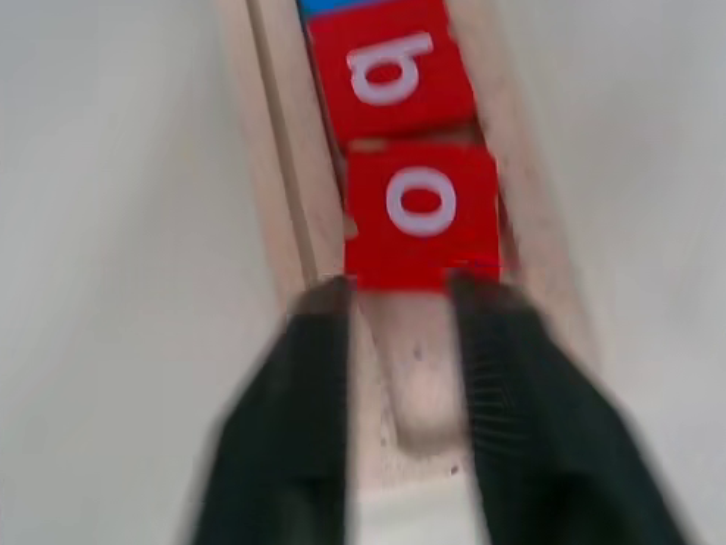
How far into the scene is pixel column 604, row 287, counting from the camera? (in mm) Digits only.
=> 122
Taking 50 mm as the threshold, is pixel column 701, row 296 beyond it from the camera? (Y/N)
=> Y.
Distance of pixel column 678, row 335 from the lens? (in mm) Digits only.
=> 119
distance from camera to pixel column 133, row 470? (in mm) Digits only.
=> 128
How far from the camera would you say pixel column 526, row 49 is? (in mm) Digits only.
=> 129
Checking: how far is pixel column 346, row 24 from my camera right now? (in mm) Digits only.
=> 121
